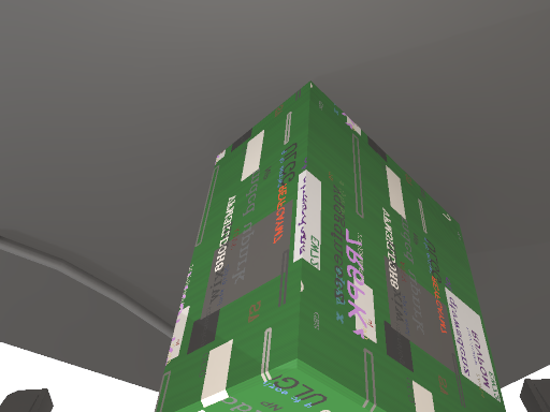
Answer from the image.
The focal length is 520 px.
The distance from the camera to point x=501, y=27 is 4.1 inches.
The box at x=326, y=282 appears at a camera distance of 3.2 inches.
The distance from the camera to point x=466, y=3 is 4.0 inches.
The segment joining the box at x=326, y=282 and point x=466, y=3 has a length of 2.5 inches.
